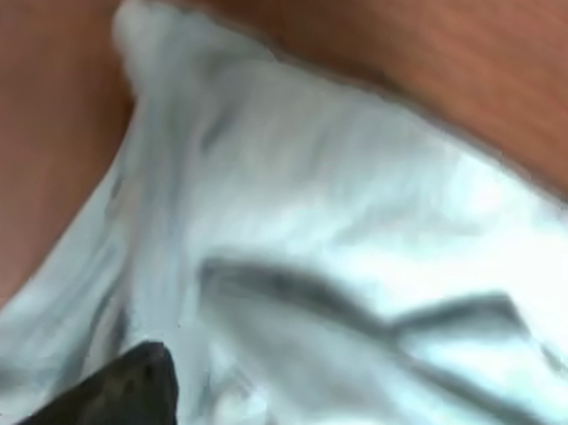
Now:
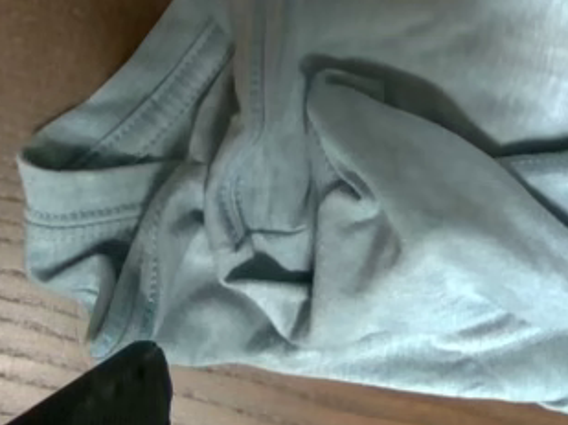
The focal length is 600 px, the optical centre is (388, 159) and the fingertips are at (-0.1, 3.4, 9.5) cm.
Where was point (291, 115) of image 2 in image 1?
[187, 317]
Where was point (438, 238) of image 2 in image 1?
out of view
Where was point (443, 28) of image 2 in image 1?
[323, 226]
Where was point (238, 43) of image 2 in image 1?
[133, 257]
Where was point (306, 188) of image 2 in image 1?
[203, 383]
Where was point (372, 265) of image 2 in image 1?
out of view
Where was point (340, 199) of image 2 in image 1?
[231, 401]
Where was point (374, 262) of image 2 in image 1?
out of view
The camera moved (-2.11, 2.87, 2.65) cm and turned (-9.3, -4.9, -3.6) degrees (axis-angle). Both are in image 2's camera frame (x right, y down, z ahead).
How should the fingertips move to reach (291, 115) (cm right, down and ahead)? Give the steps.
Same point in image 1: (187, 317)
Lens distortion: small
Corrected for the turn = (187, 317) rotated by (9.3, 4.9, 3.6) degrees = (241, 203)
Shift in y = 203 − 115 = 88 px
Pixels from centre = 203 − 159 = 44 px
Depth = (focal length × move down − pixels from centre × move ahead) / shift = (600 × 2.87 − 44 × 2.65) / 88 = (1722 − 116.6) / 88 = 1605.4 / 88 = 18.2 cm
Right of the camera = (x − centre x) × depth / focal length = (291 − 388) × 18.2 / 600 = -2.9 cm
Down from the camera = (y − centre y) × depth / focal length = (115 − 159) × 18.2 / 600 = -1.3 cm
Offset = (right, down, depth) − fingertips = (-2.9, -1.3, 18.2) − (-0.1, 3.4, 9.5) = (-2.8, -4.7, 8.7) cm
Between the fingers? no
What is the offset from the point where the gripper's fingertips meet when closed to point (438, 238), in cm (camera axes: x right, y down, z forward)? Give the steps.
Same point in image 1: out of view, so can't triangulate
Depth by eye ≈ 17.9 cm
Right of the camera = (x − centre x) × depth / focal length = (438 − 388) × 17.9 / 600 = 1.5 cm
Down from the camera = (y − centre y) × depth / focal length = (238 − 159) × 17.9 / 600 = 2.4 cm
Offset = (right, down, depth) − fingertips = (1.5, 2.4, 17.9) − (-0.1, 3.4, 9.5) = (1.6, -1.0, 8.4) cm
Between the fingers? no
